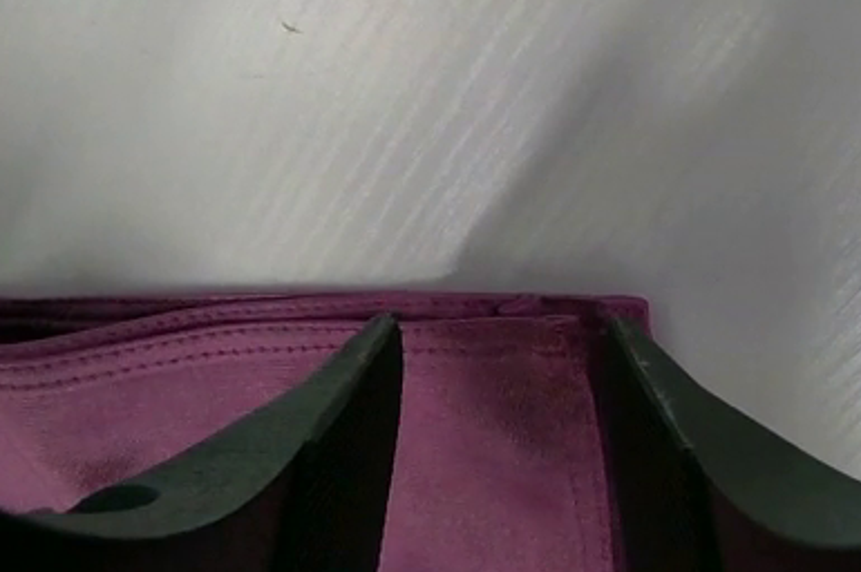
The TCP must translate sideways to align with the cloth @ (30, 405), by 109 millimeters left.
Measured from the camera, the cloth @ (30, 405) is 201 millimeters away.
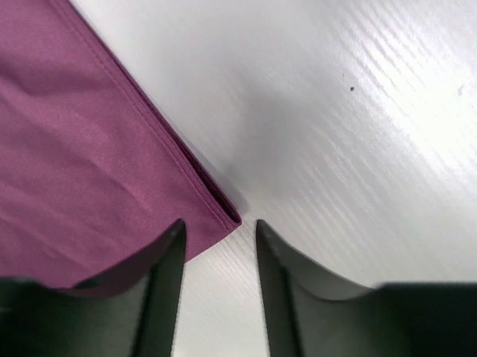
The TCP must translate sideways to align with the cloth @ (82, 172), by 87 millimeters left.
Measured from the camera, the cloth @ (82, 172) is 194 millimeters away.
